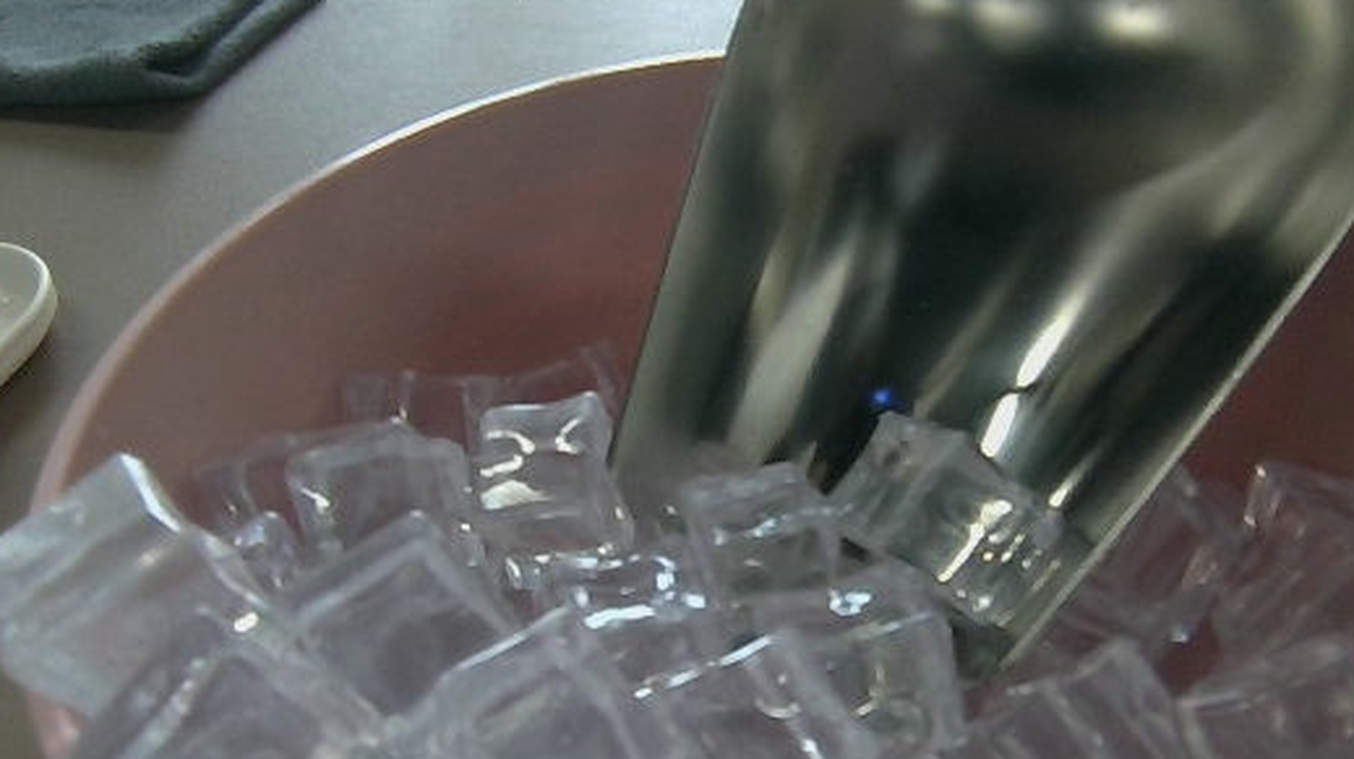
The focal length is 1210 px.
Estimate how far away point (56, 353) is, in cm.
34.9
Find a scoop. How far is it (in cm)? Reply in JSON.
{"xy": [1039, 152], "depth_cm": 17.4}
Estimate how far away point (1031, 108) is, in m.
0.173
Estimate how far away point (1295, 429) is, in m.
0.202
